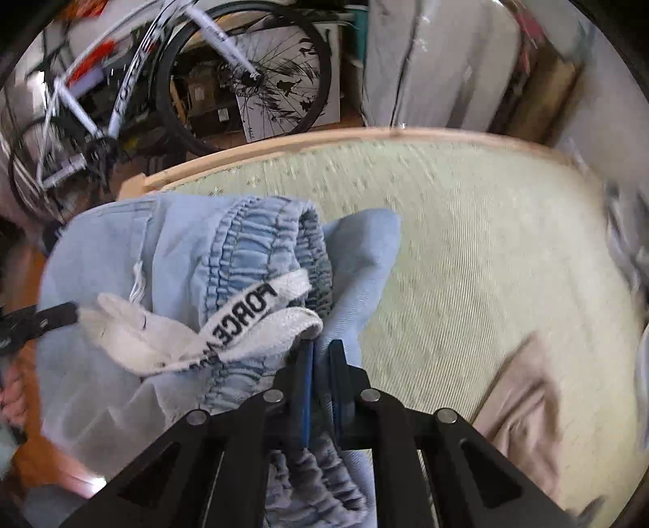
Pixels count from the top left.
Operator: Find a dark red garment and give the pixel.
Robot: I can't find the dark red garment in this picture.
